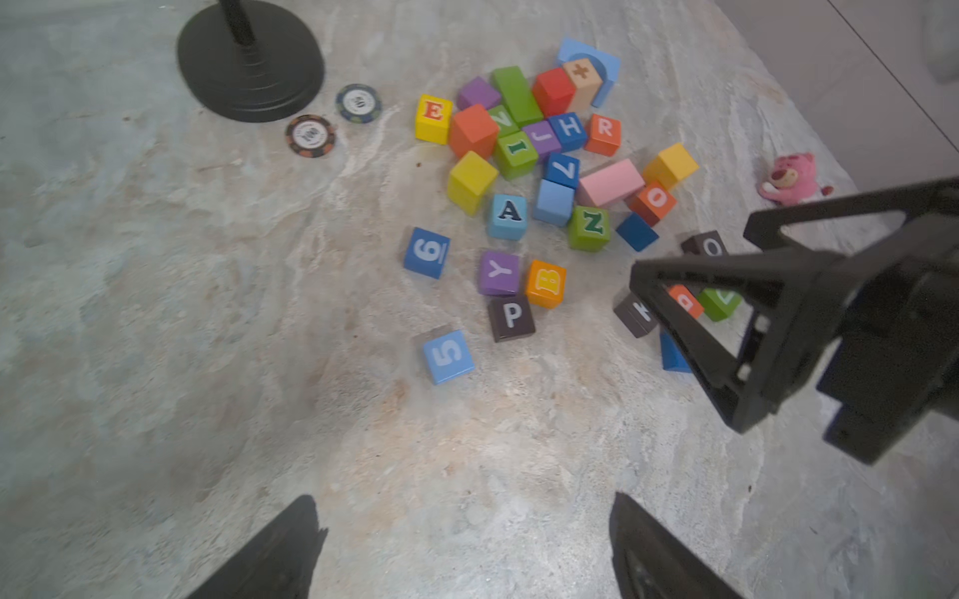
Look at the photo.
Input: Suppose the image is a map with north at the bottom. Is the dark block near [511, 313] north of the cube near [474, 173]?
Options: yes | no
Output: yes
Input: Would the dark block near [511, 313] have a smaller row number than the plain pink block near [611, 183] in an image array where row 0 is the top?
Options: no | yes
Output: no
